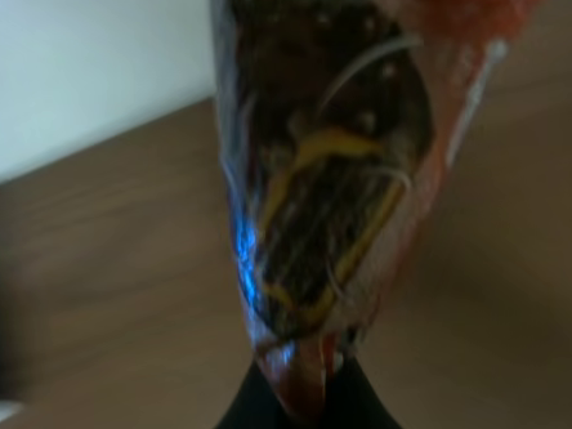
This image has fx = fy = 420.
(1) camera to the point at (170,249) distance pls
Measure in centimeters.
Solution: ~29.3 centimeters
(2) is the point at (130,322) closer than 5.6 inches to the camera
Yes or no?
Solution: no
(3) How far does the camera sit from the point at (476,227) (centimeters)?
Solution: ~27.4 centimeters
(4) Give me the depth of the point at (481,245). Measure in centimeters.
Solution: ~27.1 centimeters
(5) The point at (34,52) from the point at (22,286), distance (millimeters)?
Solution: ~165 millimeters
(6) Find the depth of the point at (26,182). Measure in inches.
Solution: ~12.6 inches
